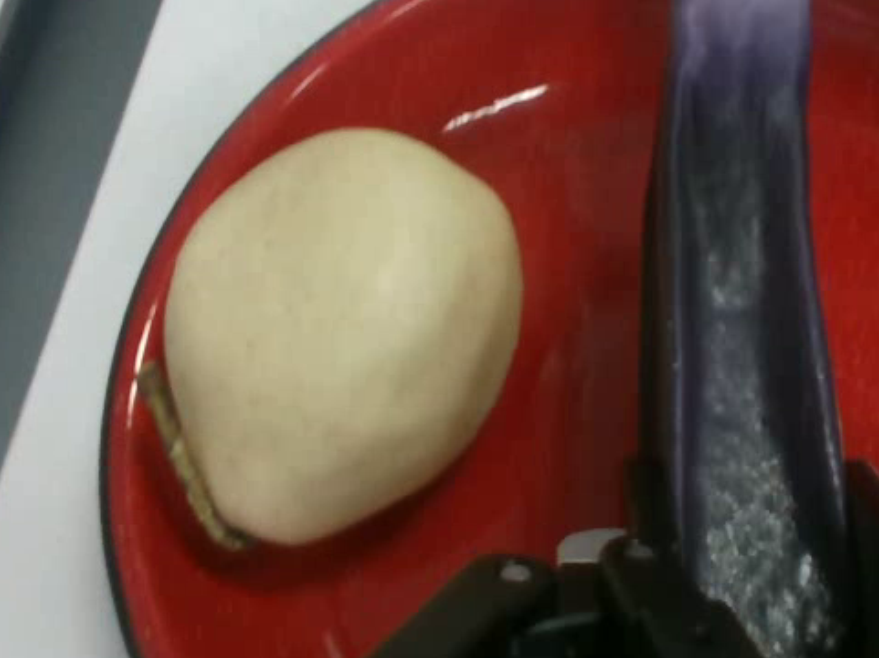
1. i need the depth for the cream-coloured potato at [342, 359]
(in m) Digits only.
0.211
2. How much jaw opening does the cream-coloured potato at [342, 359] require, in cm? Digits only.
8.4
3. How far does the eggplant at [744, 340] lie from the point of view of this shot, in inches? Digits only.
7.3
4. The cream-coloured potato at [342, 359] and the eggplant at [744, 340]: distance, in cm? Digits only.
7.7
